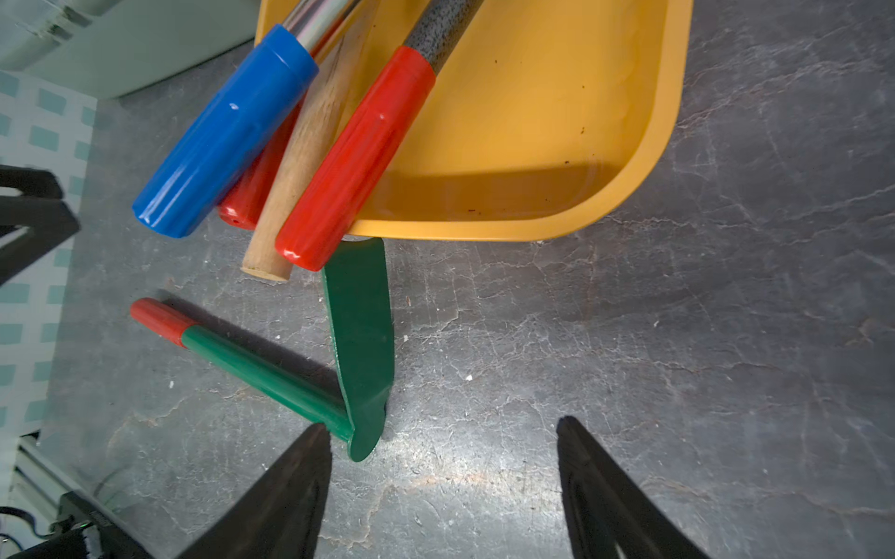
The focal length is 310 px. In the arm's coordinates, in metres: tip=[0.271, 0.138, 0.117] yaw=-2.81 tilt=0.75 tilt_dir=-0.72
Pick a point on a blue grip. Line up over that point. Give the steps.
Blue grip: pixel (234, 126)
Going straight down, the gripper lands at: (515, 389)
Error right in the picture ≈ -0.107 m
Error up in the picture ≈ 0.122 m
Picture right, in the arm's axes = (cos(yaw), sin(yaw)) = (cos(-2.81), sin(-2.81)) = (-0.946, -0.326)
Picture up, in the arm's axes = (-sin(yaw), cos(yaw)) = (0.326, -0.946)
Move = error right × picture right + error up × picture up = -0.107 × (-0.946, -0.326) + 0.122 × (0.326, -0.946) = (0.141, -0.081) m
Goal = tip + move = (0.271, 0.138) + (0.141, -0.081) = (0.412, 0.057) m
Distance to move = √(0.141² + (-0.081)²) = 0.163 m
Lined up already (within 0.02 m)? 0.163 ≥ 0.02, so no
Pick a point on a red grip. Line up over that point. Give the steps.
Red grip: pixel (352, 167)
Going straight down, the gripper lands at: (515, 389)
Error right in the picture ≈ -0.054 m
Error up in the picture ≈ 0.103 m
Picture right, in the arm's axes = (cos(yaw), sin(yaw)) = (cos(-2.81), sin(-2.81)) = (-0.946, -0.326)
Picture up, in the arm's axes = (-sin(yaw), cos(yaw)) = (0.326, -0.946)
Move = error right × picture right + error up × picture up = -0.054 × (-0.946, -0.326) + 0.103 × (0.326, -0.946) = (0.085, -0.080) m
Goal = tip + move = (0.271, 0.138) + (0.085, -0.080) = (0.356, 0.058) m
Distance to move = √(0.085² + (-0.080)²) = 0.117 m
Lined up already (within 0.02 m)? 0.117 ≥ 0.02, so no
